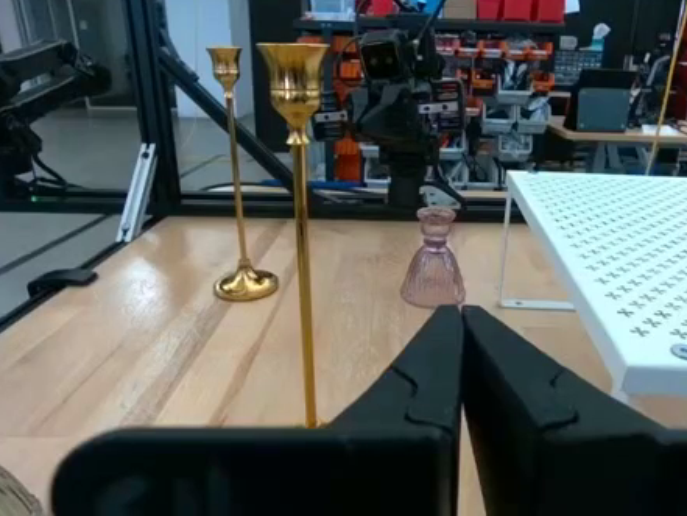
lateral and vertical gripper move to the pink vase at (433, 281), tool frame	0.6 in right, 6.4 in down
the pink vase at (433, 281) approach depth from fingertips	14.3 in
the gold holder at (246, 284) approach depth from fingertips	14.6 in
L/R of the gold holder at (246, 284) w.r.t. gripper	Left
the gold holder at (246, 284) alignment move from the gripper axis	7.0 in left, 6.8 in down
